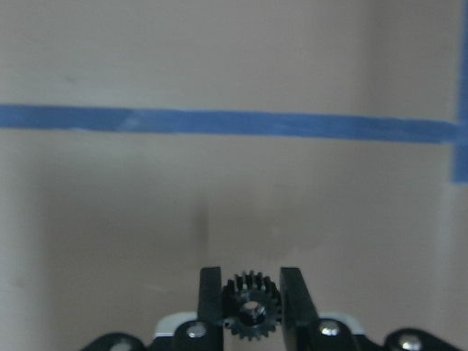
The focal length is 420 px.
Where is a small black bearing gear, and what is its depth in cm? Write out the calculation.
Pixel: (252, 303)
Opposite edges: (249, 272), (254, 337)
Size in the image = sqrt((254 - 249)^2 + (337 - 272)^2) = 65 px
True size: about 2.3 cm
Depth = focal length * true size / size in the image = 420 * 2.3 / 65 = 14.9 cm
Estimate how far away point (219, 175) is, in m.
0.178
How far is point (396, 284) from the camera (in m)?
0.185
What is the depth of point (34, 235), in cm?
18.2
